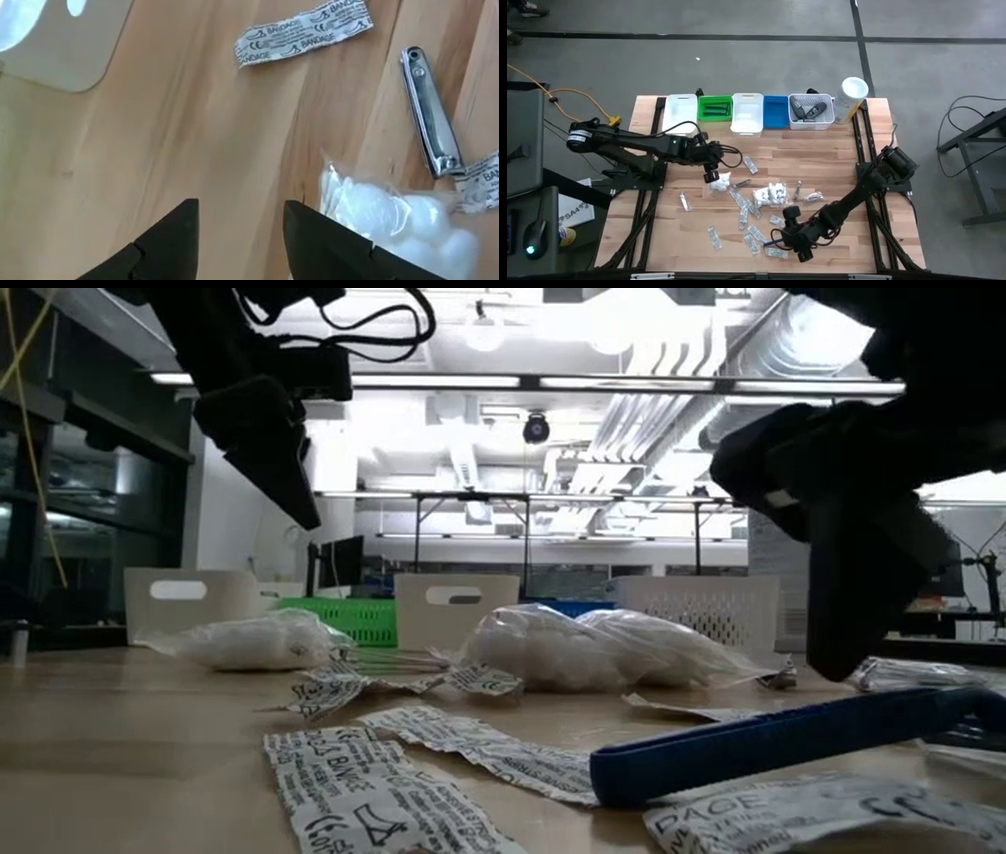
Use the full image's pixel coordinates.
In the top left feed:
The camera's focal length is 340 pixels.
- Please estimate the real-world length of the silvery nail clipper seen at column 429, row 111, taking its longest visible dimension. Use millimeters. Roughly is fine.
- 78mm.
- I'd like the distance from the camera to the silvery nail clipper seen at column 429, row 111. Use millimeters. Roughly is fine.
- 193mm.
